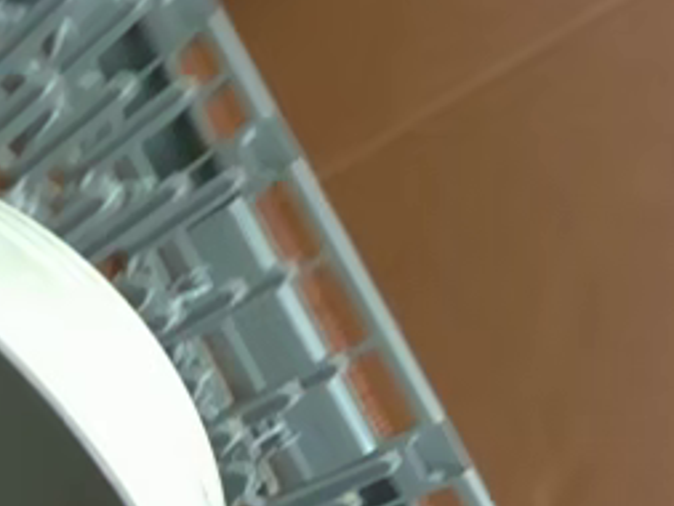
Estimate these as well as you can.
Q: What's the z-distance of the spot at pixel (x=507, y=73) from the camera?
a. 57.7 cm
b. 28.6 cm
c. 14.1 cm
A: a. 57.7 cm
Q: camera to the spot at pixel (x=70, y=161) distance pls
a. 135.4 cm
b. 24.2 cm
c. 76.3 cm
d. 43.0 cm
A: d. 43.0 cm
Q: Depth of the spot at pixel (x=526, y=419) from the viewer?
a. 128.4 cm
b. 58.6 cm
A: b. 58.6 cm
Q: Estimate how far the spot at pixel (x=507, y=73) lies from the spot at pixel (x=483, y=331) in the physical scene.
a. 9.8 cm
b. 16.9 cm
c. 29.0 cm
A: b. 16.9 cm
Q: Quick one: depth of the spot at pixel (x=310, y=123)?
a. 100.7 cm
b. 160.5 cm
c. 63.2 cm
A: c. 63.2 cm
